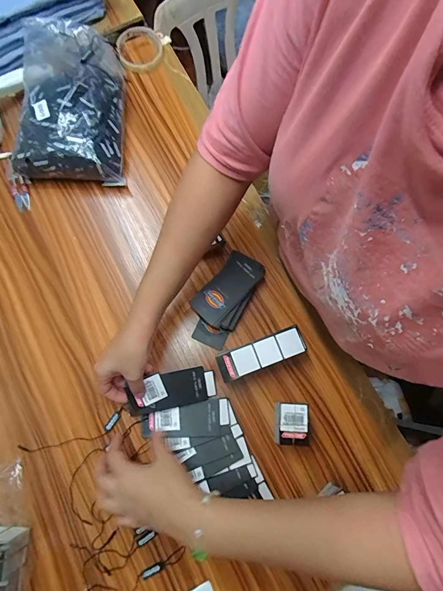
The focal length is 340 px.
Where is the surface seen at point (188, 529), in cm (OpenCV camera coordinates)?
(-3.0, 21.3, 30.7)

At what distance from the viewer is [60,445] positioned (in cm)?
46.3

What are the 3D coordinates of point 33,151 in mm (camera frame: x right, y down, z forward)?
(-283, -216, 507)

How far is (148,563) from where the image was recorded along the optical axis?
43.4 centimetres

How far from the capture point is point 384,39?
187mm

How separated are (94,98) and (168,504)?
56.0cm

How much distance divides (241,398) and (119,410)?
173 millimetres

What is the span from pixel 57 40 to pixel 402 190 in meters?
0.639

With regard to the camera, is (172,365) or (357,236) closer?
(357,236)

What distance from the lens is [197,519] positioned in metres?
0.309

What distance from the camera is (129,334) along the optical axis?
395 millimetres

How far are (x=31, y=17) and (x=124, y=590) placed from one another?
0.861m

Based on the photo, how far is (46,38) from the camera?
22.25 inches

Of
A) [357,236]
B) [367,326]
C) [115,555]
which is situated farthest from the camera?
[115,555]

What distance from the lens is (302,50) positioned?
240mm

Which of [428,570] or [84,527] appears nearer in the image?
[428,570]

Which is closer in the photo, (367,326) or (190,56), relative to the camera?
(367,326)

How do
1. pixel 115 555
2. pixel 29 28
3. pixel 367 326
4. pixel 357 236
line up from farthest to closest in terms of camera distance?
pixel 29 28 → pixel 115 555 → pixel 367 326 → pixel 357 236

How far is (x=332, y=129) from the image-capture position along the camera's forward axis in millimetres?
233

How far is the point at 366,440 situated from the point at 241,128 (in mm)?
435

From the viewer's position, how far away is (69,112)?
0.506 metres

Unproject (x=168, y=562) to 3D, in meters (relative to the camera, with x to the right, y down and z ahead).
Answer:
(-0.068, 0.345, 0.435)

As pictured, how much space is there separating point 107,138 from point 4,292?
0.285 m
